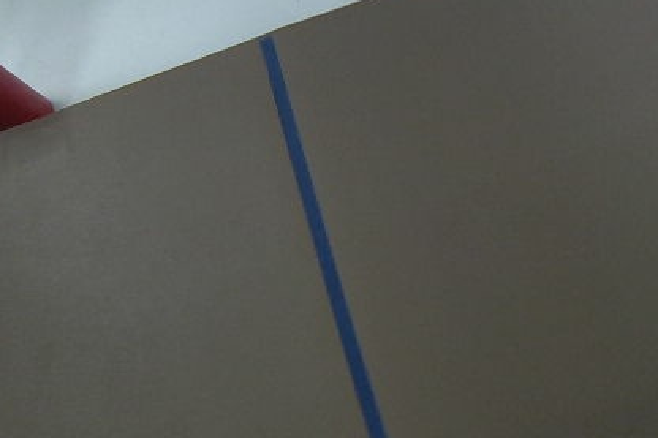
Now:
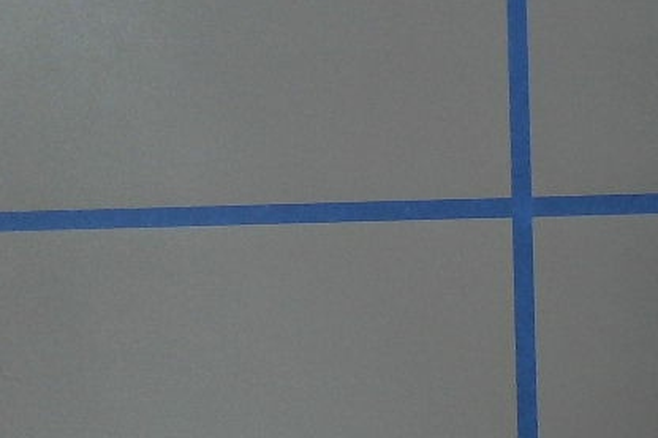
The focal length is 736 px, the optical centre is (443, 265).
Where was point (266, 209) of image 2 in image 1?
out of view
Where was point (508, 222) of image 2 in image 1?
out of view
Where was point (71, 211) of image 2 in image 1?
out of view
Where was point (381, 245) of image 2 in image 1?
out of view
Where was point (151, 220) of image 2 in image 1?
out of view
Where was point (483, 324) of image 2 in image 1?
out of view
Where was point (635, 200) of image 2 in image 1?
out of view
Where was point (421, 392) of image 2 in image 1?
out of view
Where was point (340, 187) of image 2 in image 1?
out of view
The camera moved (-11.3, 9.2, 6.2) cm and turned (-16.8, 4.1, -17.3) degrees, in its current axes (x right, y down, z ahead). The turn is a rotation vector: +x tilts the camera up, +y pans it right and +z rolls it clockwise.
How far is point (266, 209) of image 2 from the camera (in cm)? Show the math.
Same point in image 1: out of view, so can't triangulate
Estimated depth ≈ 37.0 cm
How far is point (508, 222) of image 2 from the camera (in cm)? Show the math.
Same point in image 1: out of view, so can't triangulate
Estimated depth ≈ 36.5 cm
